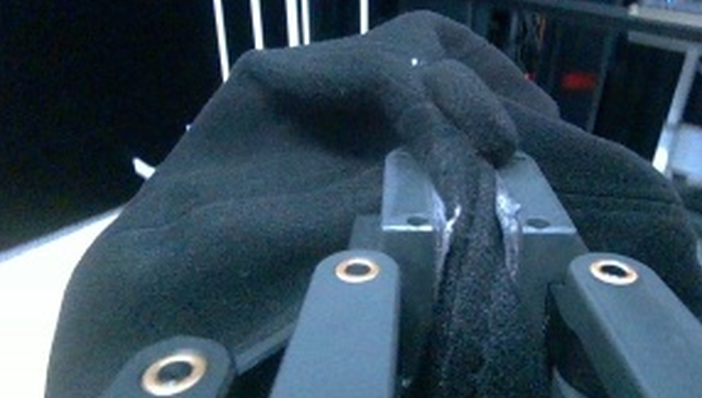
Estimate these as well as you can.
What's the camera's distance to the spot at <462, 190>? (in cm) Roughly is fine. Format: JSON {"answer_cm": 9}
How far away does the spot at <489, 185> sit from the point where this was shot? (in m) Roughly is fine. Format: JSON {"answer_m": 0.09}
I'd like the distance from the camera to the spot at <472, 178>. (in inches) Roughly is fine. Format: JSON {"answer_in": 4}
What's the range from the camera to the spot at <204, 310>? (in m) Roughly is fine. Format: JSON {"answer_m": 0.11}
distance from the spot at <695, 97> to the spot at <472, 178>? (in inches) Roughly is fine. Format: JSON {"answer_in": 71}
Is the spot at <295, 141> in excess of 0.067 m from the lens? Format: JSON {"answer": true}
